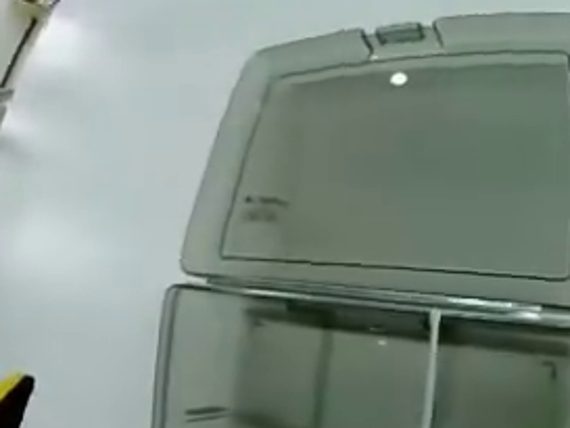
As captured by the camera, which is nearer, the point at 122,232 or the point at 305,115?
the point at 305,115

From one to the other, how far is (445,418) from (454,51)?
0.145 meters

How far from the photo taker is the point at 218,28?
1.007 ft

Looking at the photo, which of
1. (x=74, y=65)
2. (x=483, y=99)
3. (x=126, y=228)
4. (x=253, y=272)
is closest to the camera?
(x=483, y=99)

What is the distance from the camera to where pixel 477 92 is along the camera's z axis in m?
0.150

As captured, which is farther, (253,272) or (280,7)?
(280,7)

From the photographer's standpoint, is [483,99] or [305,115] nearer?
[483,99]

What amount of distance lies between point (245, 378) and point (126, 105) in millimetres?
253

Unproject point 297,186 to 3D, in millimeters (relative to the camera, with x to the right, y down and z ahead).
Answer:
(5, -11, 180)

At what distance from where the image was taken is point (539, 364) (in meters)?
0.130

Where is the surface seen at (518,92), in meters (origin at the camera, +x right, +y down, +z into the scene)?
(0.080, -0.047, 0.140)

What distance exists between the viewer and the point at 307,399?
17.8 cm

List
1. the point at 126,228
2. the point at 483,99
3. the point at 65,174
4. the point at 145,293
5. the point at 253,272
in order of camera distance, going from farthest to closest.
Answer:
the point at 65,174 > the point at 126,228 > the point at 145,293 > the point at 253,272 > the point at 483,99

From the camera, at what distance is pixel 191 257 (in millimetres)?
187

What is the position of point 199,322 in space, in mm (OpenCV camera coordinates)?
(-38, 45, 185)

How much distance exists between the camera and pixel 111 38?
0.430m

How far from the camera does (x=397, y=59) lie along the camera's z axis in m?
0.174

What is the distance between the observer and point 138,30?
0.392 metres

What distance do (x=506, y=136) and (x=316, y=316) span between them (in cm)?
10.7

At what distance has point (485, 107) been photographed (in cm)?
14.6

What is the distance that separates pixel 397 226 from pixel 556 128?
0.066 meters

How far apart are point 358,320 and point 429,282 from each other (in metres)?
0.049

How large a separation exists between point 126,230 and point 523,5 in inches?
10.64
